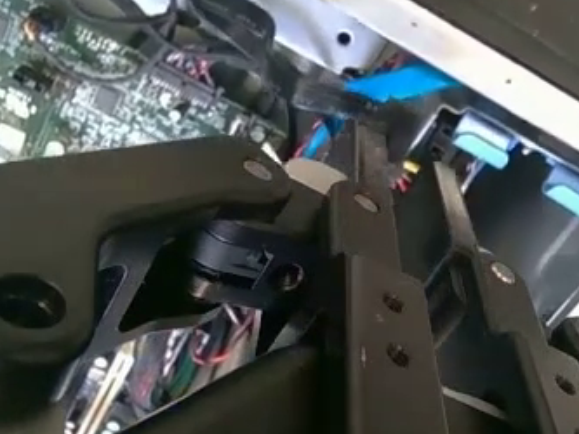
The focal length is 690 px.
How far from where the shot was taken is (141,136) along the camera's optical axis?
0.35 m

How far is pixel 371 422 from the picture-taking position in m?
0.07

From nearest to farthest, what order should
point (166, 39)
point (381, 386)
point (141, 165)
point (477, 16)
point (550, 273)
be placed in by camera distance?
point (381, 386), point (141, 165), point (477, 16), point (550, 273), point (166, 39)

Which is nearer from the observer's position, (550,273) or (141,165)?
(141,165)

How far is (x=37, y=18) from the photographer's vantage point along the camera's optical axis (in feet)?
1.06

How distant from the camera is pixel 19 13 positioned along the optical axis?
1.095 ft

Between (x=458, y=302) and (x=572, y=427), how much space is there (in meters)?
0.04

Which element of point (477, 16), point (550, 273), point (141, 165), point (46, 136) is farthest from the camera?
point (46, 136)

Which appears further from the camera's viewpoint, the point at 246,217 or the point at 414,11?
the point at 414,11

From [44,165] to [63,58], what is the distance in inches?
10.67

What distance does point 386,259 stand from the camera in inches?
4.35

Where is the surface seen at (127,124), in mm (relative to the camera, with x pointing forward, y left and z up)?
(353, 79, 46)

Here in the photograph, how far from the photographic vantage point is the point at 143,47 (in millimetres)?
340

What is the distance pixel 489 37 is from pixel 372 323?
0.10 m

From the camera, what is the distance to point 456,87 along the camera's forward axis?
18.9 centimetres

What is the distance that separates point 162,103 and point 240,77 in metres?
0.04

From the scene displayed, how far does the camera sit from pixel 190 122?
1.143 ft

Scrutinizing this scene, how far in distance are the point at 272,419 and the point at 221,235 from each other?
0.04 meters

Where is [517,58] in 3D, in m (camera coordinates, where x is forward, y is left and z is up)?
(0.165, -0.056, 0.039)

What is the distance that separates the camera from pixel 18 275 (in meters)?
0.07

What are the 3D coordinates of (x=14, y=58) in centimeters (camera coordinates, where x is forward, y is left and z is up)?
(34.4, 13.1, 7.7)

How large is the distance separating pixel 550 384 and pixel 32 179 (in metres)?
0.07

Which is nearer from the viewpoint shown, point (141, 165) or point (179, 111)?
point (141, 165)
